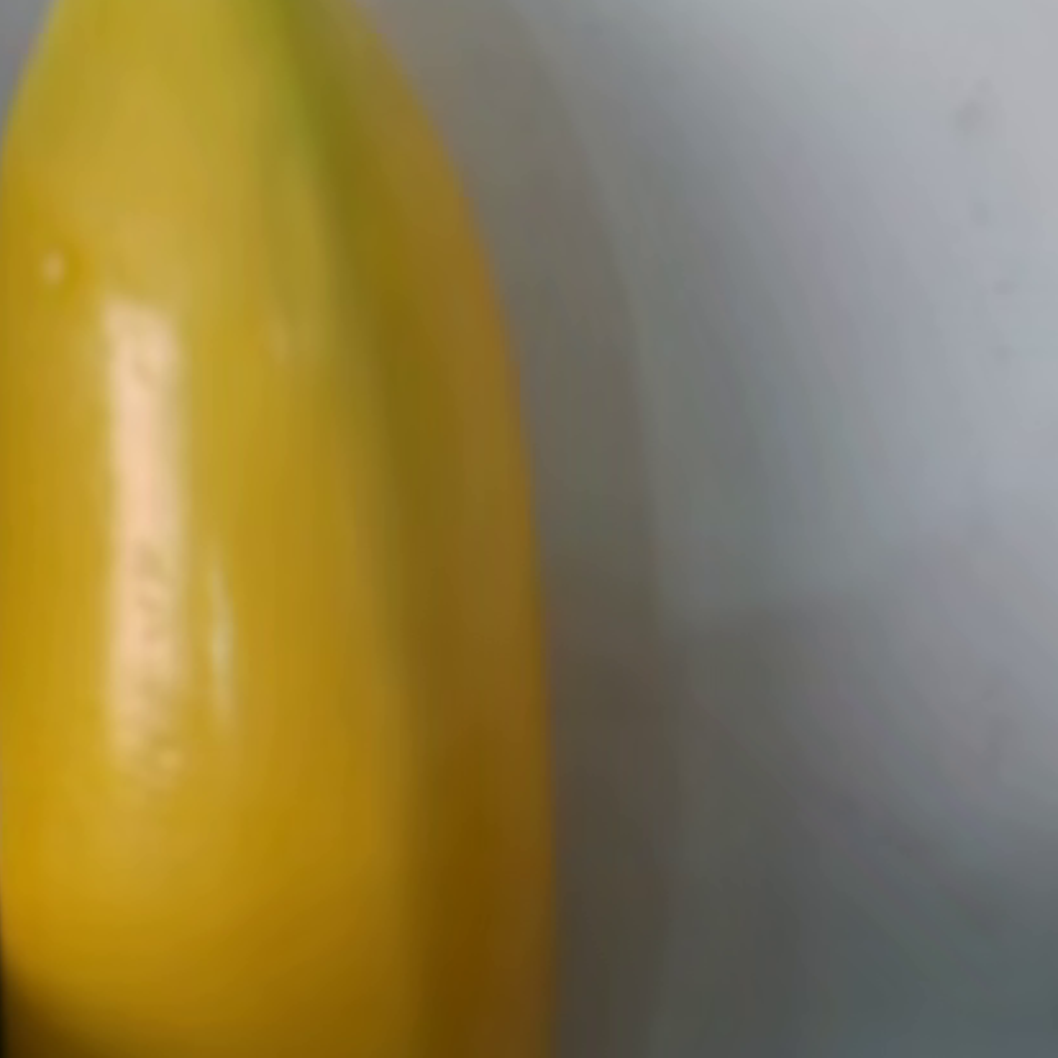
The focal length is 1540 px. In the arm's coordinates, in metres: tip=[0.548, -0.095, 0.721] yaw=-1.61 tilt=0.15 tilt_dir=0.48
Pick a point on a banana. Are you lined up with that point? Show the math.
Banana: pixel (236, 587)
Spot straight below the gripper: (575, 891)
Error right in the picture ≈ -0.017 m
Error up in the picture ≈ 0.035 m
Picture right, in the arm's axes = (cos(yaw), sin(yaw)) = (cos(-1.61), sin(-1.61)) = (-0.039, -0.999)
Picture up, in the arm's axes = (-sin(yaw), cos(yaw)) = (0.999, -0.039)
Move = error right × picture right + error up × picture up = -0.017 × (-0.039, -0.999) + 0.035 × (0.999, -0.039) = (0.036, 0.016) m
Target = tip + move = (0.548, -0.095) + (0.036, 0.016) = (0.584, -0.079) m
Distance to move = √(0.036² + 0.016²) = 0.039 m
Lined up (within 0.02 m)? 0.039 ≥ 0.02, so no
